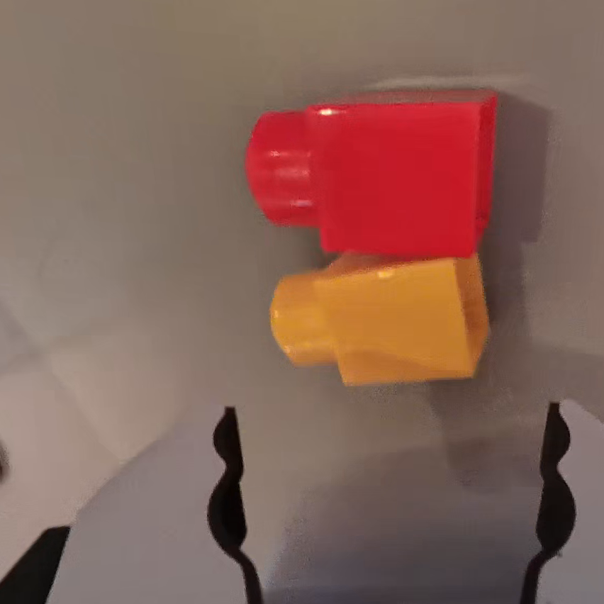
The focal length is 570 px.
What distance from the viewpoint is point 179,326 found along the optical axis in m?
0.22

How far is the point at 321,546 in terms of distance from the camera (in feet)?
0.78

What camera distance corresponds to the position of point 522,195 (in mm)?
155

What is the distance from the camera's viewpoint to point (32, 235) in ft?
0.74

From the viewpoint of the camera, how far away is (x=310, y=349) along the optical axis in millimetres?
165

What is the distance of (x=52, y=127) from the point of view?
0.675ft

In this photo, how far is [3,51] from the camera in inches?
7.96

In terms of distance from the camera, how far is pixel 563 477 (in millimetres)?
89
